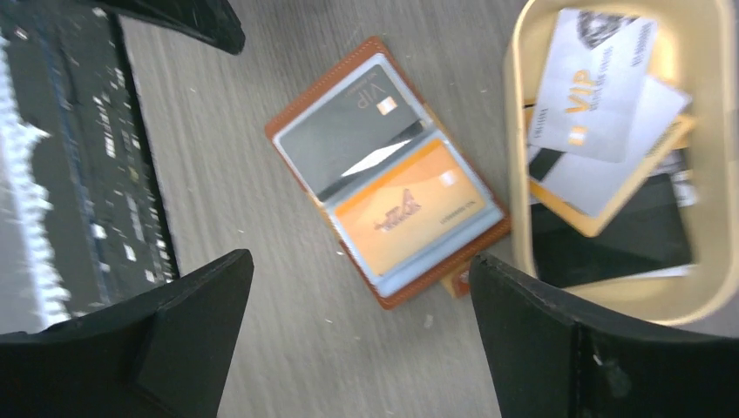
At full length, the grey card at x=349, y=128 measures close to 8.5 cm.
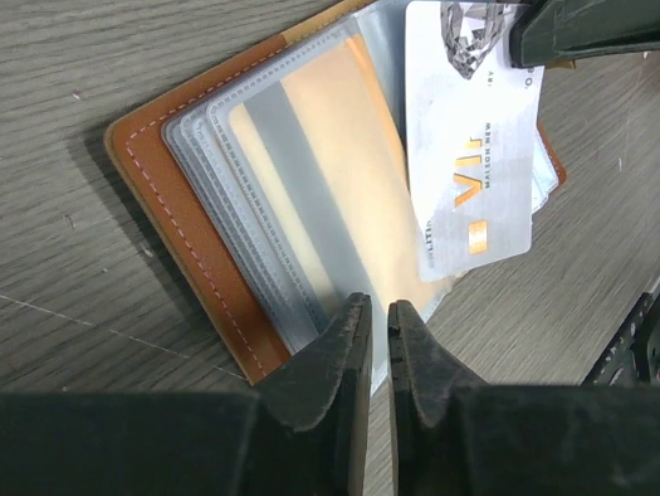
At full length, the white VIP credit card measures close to 8.5 cm.
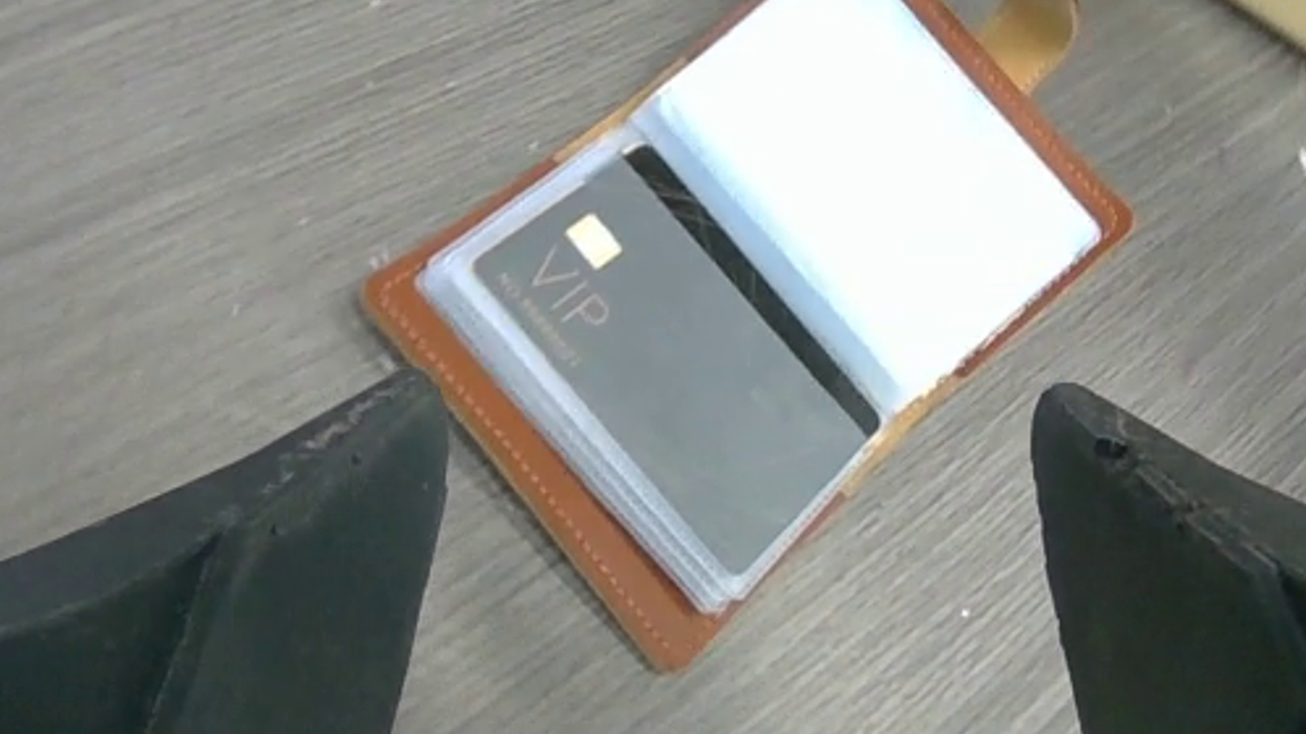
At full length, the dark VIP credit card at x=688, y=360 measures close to 8.6 cm.
